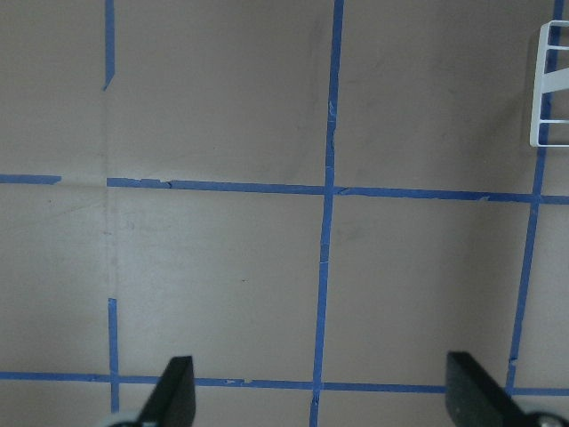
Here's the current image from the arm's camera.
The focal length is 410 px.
(1) Looking at this photo, what's the depth of the spot at column 267, row 353?
(1) 50.1 centimeters
(2) 77.6 centimeters
Solution: (1)
(2) Looking at this photo, what's the depth of the spot at column 545, row 303?
(1) 33.0 centimeters
(2) 110.3 centimeters
(3) 49.4 centimeters
(4) 73.8 centimeters
Solution: (3)
(3) Looking at this photo, what's the depth of the spot at column 270, row 157?
(1) 29.7 centimeters
(2) 46.4 centimeters
Solution: (2)
(4) Looking at this photo, what's the depth of the spot at column 530, row 170?
(1) 198.1 centimeters
(2) 75.8 centimeters
(3) 46.9 centimeters
(4) 122.6 centimeters
Solution: (3)
